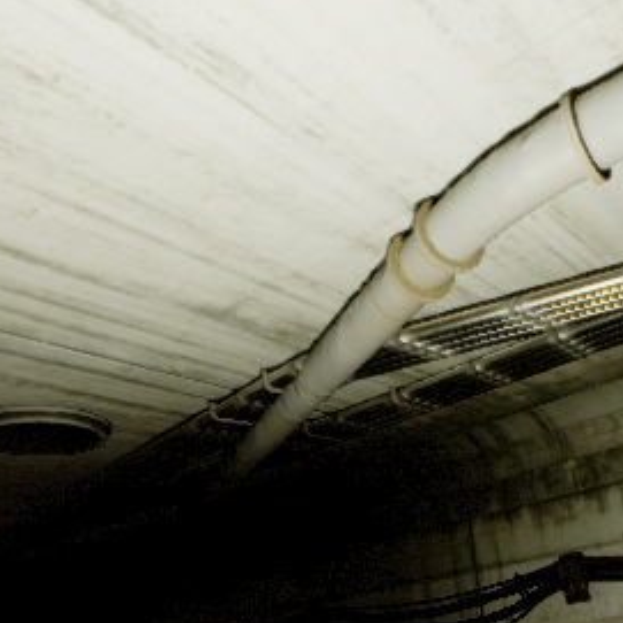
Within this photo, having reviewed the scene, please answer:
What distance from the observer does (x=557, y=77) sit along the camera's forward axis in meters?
2.55

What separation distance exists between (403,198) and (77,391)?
2.60m

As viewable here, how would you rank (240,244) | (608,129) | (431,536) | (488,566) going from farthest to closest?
(431,536) → (488,566) → (240,244) → (608,129)

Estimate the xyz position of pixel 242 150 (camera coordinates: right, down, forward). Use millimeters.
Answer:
(-209, -531, 2861)

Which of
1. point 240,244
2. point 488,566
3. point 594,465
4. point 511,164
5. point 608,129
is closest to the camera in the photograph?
point 608,129

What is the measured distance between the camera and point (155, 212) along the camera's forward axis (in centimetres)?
318

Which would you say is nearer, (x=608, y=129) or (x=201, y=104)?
(x=608, y=129)

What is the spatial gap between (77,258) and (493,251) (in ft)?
5.96

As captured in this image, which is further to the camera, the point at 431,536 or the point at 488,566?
the point at 431,536

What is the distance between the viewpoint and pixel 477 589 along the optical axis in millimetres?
5953

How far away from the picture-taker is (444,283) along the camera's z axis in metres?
3.24

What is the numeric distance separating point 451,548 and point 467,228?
14.0ft

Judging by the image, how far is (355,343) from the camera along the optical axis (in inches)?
148

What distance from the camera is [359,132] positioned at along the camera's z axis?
9.13ft

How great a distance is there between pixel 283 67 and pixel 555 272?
1854 mm

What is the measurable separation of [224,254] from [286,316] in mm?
668

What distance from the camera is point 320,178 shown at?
3007mm

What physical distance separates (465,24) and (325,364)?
205 cm

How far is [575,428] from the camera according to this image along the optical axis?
18.7 ft

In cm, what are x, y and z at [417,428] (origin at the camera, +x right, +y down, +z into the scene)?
(88, 97, 599)

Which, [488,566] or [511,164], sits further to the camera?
[488,566]

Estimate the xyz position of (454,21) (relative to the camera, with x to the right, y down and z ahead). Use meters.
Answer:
(0.45, -0.83, 2.36)

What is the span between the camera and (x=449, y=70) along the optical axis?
2.53 meters
